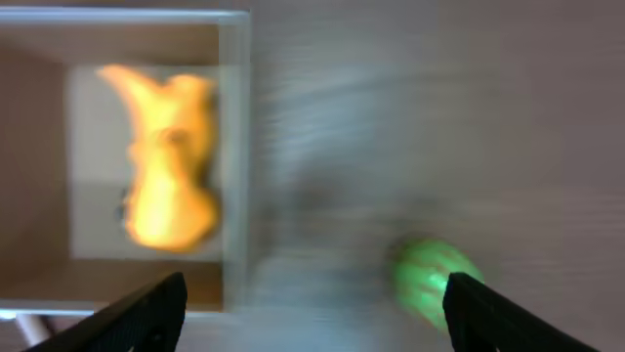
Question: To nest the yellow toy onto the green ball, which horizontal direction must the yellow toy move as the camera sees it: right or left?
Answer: right

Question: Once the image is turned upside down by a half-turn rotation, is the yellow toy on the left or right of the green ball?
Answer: right

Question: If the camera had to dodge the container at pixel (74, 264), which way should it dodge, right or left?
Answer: right

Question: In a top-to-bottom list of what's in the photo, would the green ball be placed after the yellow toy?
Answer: yes

